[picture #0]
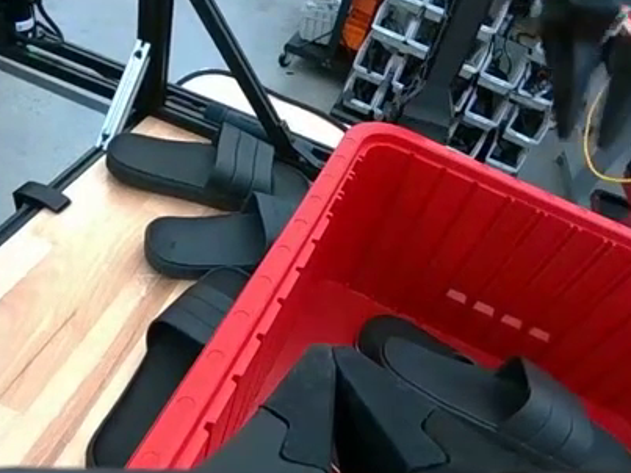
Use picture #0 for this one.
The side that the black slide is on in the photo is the left.
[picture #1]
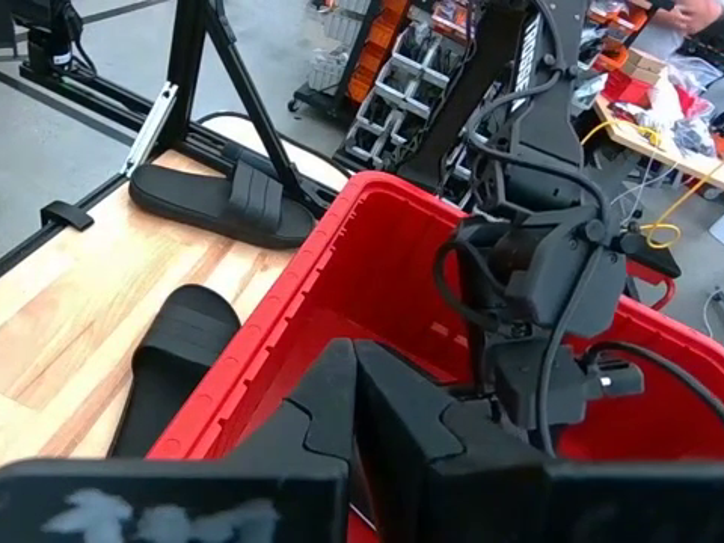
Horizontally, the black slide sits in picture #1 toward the left.
